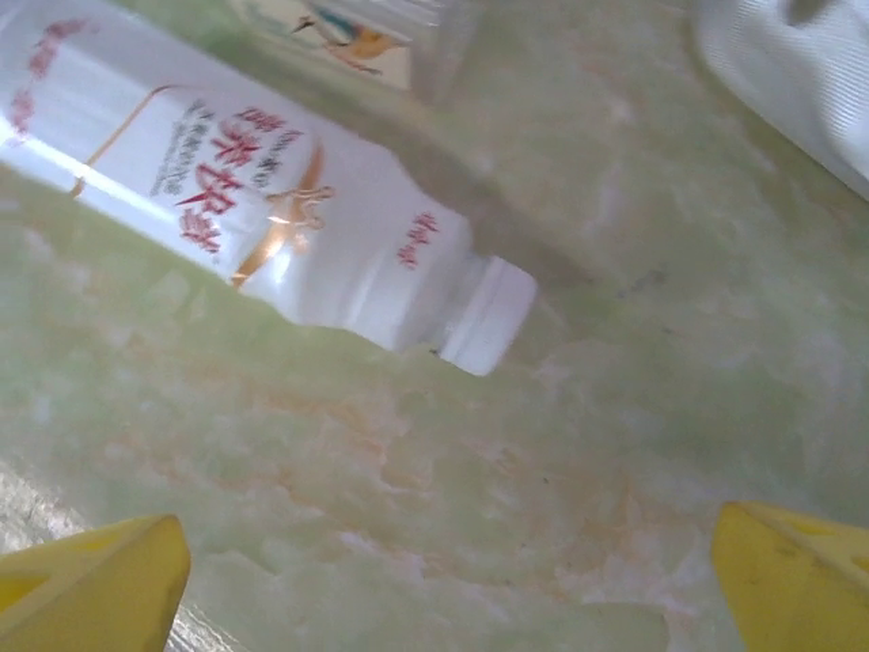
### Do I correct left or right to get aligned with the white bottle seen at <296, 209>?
left

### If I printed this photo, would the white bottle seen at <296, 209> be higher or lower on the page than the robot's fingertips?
higher

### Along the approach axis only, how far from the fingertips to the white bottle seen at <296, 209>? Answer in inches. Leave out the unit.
3.4

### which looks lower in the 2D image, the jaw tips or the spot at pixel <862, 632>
the spot at pixel <862, 632>

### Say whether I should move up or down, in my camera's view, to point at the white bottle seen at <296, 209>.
up

